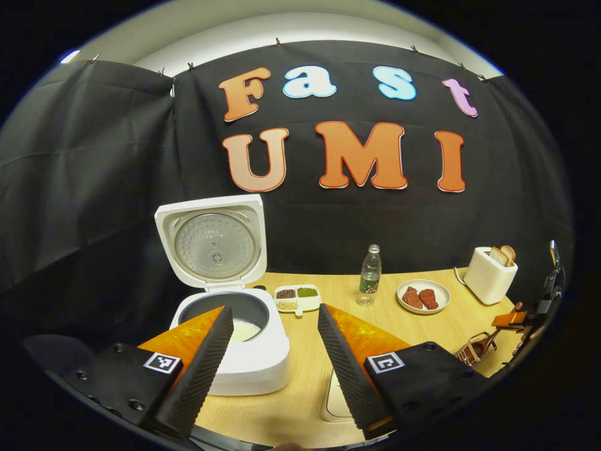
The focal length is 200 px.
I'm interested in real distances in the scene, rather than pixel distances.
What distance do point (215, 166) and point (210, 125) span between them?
0.26 meters

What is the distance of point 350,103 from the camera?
65.0cm

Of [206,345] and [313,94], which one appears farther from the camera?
[313,94]

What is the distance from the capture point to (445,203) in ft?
2.09

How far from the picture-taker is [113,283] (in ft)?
1.60

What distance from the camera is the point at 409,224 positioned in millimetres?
715

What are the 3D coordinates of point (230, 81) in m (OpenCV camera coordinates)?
(-0.319, -0.845, 0.720)

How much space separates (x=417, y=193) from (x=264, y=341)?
0.74 meters

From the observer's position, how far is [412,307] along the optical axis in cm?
51.8

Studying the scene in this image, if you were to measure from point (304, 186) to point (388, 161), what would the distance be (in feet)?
1.19

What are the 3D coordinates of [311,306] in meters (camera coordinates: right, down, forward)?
(0.043, 0.301, 0.609)

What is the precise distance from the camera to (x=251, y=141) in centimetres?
81.2

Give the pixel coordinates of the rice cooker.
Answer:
(240, 339)

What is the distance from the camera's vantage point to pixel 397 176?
0.69 metres

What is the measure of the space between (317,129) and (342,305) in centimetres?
74.6

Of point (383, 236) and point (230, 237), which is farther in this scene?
point (383, 236)

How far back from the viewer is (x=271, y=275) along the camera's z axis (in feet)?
2.79

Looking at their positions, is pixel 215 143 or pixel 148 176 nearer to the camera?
pixel 148 176
